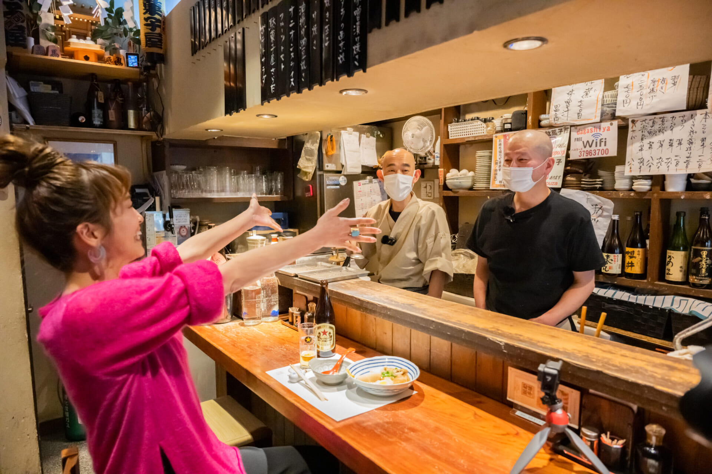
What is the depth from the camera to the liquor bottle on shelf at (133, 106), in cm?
346.5
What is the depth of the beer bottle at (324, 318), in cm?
189.6
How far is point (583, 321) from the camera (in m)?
1.99
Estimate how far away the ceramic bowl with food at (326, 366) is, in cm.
174.9
